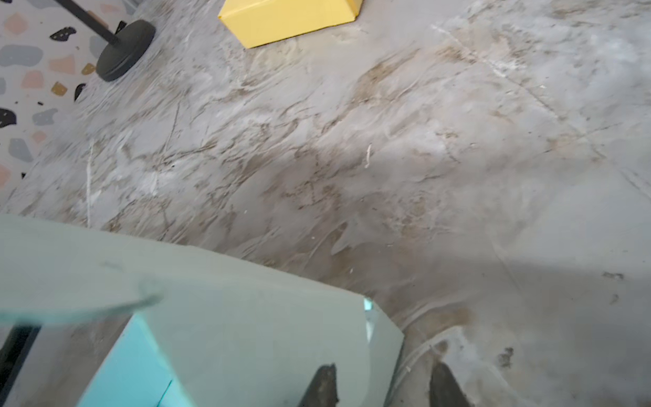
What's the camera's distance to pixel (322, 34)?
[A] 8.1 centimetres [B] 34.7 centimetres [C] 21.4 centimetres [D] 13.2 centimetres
[B]
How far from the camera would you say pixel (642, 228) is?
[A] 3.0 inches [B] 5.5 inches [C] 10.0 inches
[B]
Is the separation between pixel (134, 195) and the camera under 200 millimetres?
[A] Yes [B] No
[B]
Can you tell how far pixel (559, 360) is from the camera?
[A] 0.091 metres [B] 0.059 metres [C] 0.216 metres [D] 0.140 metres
[D]
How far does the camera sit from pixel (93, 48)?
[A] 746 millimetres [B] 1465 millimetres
[A]
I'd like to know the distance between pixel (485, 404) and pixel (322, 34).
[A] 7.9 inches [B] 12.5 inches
[B]
